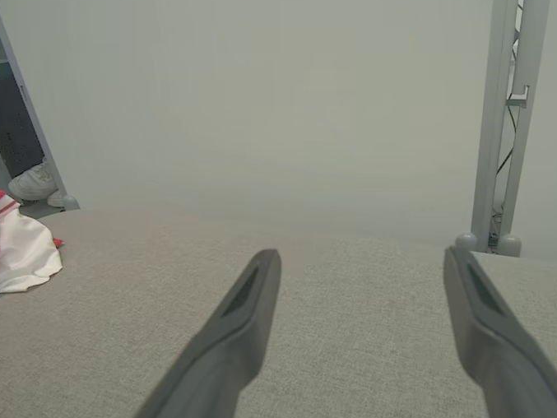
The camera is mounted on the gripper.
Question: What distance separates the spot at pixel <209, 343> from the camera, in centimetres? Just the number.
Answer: 8

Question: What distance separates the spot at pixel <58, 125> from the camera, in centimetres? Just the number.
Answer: 101

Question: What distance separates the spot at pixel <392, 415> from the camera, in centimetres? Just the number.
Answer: 25

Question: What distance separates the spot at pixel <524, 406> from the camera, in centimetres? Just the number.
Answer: 6

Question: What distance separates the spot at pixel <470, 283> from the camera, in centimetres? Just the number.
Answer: 8

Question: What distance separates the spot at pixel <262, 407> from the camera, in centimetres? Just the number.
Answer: 27

